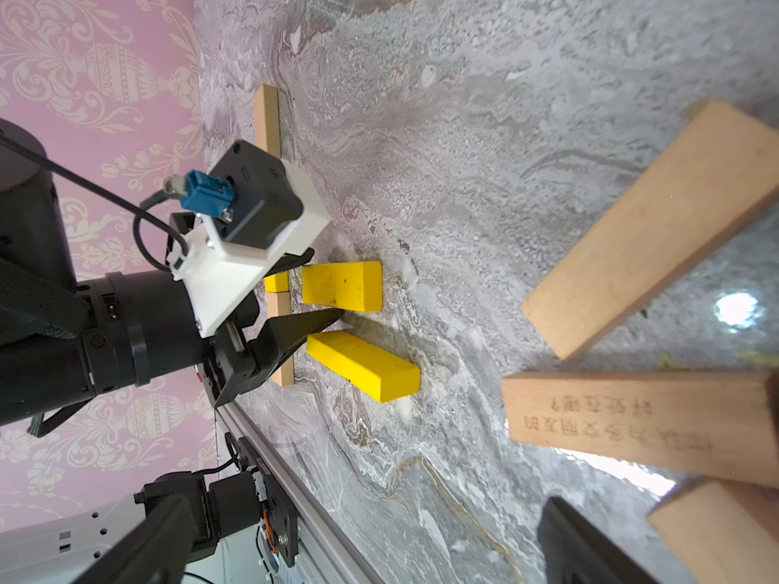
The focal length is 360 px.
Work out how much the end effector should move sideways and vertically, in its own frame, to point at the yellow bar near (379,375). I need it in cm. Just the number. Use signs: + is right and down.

1.0, 2.8

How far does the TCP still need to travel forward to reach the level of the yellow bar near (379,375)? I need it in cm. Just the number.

10.1

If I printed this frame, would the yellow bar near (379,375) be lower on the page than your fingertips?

no

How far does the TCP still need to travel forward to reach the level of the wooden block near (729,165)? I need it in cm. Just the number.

3.3

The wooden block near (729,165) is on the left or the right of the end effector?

right

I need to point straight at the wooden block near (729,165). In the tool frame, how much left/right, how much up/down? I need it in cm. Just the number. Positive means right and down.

9.0, -7.9

